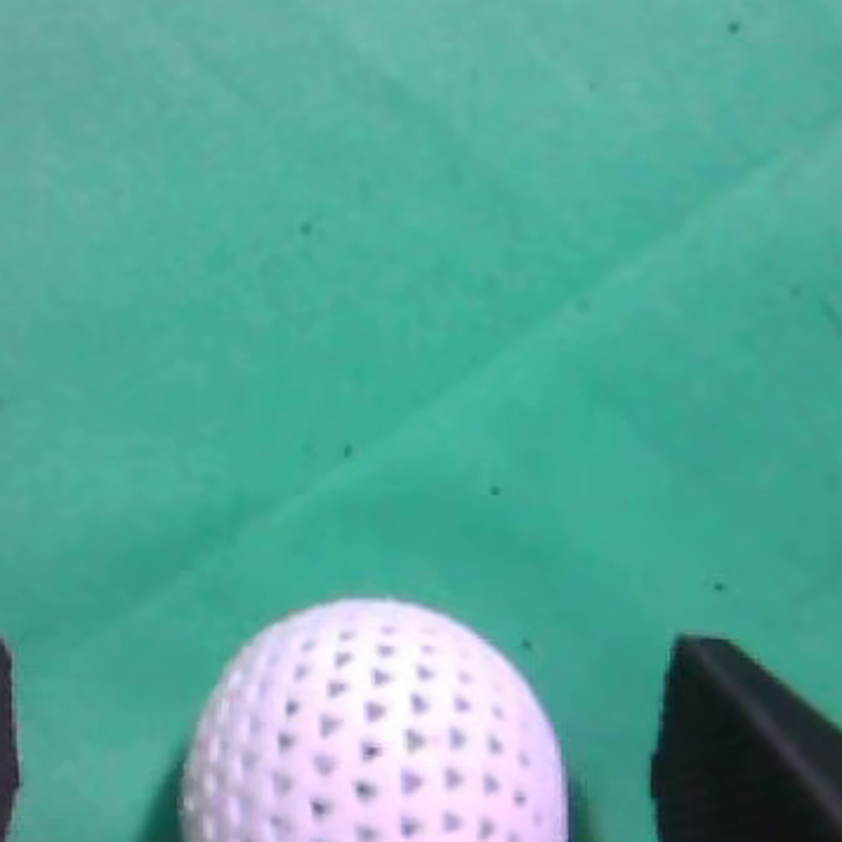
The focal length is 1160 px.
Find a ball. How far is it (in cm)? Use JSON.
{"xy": [373, 805], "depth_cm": 10.5}
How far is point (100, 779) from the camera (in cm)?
14.1
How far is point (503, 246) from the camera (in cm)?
14.8
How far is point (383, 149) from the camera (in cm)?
14.7
